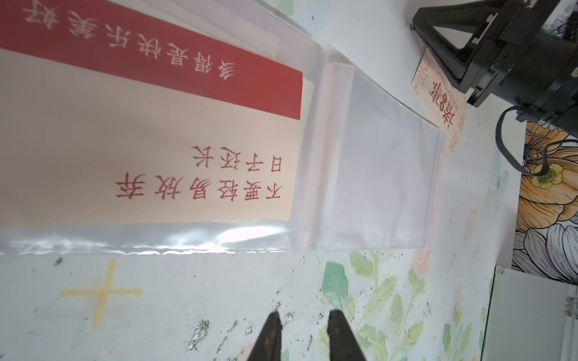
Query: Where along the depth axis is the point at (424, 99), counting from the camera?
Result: I'd estimate 310 millimetres.
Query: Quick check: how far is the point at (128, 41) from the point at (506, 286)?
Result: I get 676 millimetres.
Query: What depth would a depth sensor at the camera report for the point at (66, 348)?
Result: Its depth is about 132 millimetres.
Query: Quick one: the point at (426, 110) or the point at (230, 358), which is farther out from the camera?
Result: My answer is the point at (426, 110).
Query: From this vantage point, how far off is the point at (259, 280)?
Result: The camera is 190 millimetres from the point at (259, 280).
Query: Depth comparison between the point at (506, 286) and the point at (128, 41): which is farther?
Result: The point at (506, 286) is more distant.
